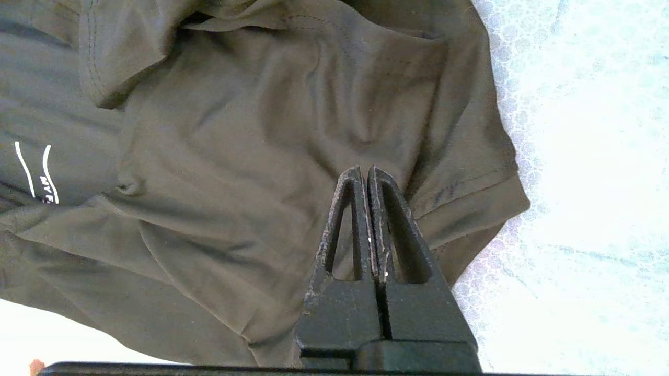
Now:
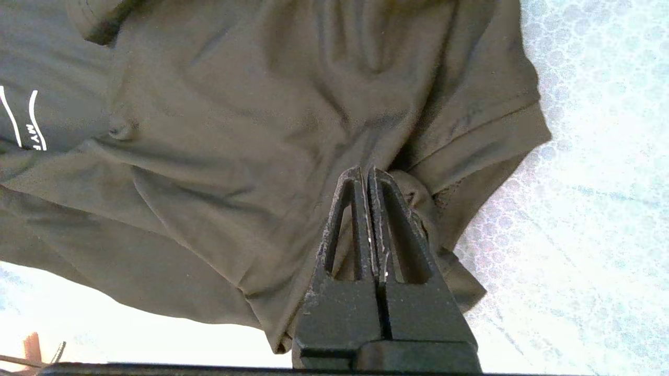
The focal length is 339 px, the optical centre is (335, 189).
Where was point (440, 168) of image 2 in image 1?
[427, 231]
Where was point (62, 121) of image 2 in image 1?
[74, 175]
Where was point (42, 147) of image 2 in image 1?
[54, 197]
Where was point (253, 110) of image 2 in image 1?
[253, 172]
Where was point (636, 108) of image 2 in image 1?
[609, 175]
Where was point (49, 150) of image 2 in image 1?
[61, 203]
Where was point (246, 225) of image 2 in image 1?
[247, 279]
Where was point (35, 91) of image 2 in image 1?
[48, 146]
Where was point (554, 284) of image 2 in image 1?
[541, 337]
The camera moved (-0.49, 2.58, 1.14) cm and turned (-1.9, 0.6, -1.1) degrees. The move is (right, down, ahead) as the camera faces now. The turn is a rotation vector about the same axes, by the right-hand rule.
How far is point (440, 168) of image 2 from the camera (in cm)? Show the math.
In image 1: (427, 231)
Lens distortion: small
Without the rotation = (427, 231) rotated by (1.9, -0.6, 1.1) degrees = (422, 221)
Disparity in y = 221 − 168 = 53 px
Pixels from centre = 221 − 189 = 32 px
Depth = (focal length × move down − pixels from centre × move ahead) ÷ disparity = (339 × 2.58 − 32 × 1.14) ÷ 53 = (874.62 − 36.48) ÷ 53 = 838.14 ÷ 53 = 15.8 cm
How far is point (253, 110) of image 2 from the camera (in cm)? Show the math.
In image 1: (253, 172)
Lens distortion: small
Without the rotation = (253, 172) rotated by (1.9, -0.6, 1.1) degrees = (249, 159)
Disparity in y = 159 − 110 = 49 px
Pixels from centre = 159 − 189 = -30 px
Depth = (focal length × move down − pixels from centre × move ahead) ÷ disparity = (339 × 2.58 − (-30) × 1.14) ÷ 49 = (874.62 − (-34.2)) ÷ 49 = 908.82 ÷ 49 = 18.5 cm
